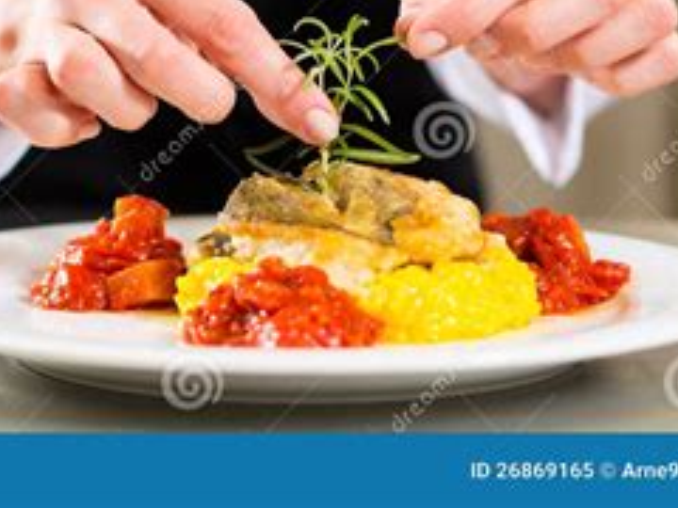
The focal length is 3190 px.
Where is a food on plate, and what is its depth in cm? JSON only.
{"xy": [337, 244], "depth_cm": 109.9}
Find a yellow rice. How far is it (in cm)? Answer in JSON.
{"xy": [416, 294], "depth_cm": 107.3}
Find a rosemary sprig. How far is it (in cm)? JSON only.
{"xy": [346, 97], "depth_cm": 113.1}
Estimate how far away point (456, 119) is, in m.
1.485
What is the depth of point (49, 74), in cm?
112.4
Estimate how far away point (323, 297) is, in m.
1.059
